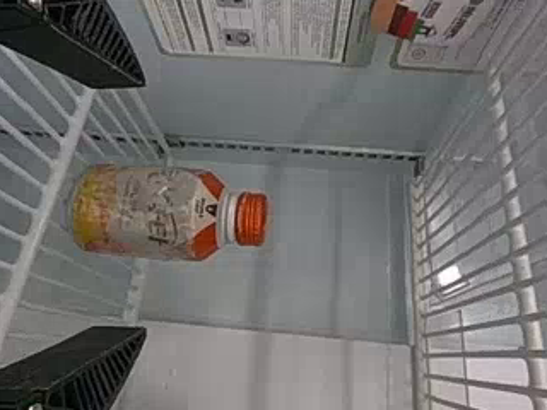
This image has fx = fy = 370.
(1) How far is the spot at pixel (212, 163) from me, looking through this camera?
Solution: The depth is 43.6 cm.
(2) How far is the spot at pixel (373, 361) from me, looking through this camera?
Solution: The depth is 34.1 cm.
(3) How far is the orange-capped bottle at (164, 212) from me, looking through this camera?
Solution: The depth is 23.9 cm.
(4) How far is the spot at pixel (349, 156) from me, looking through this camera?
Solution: The depth is 40.3 cm.
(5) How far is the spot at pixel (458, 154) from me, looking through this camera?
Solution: The depth is 29.9 cm.
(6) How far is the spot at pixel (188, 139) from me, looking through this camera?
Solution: The depth is 40.9 cm.
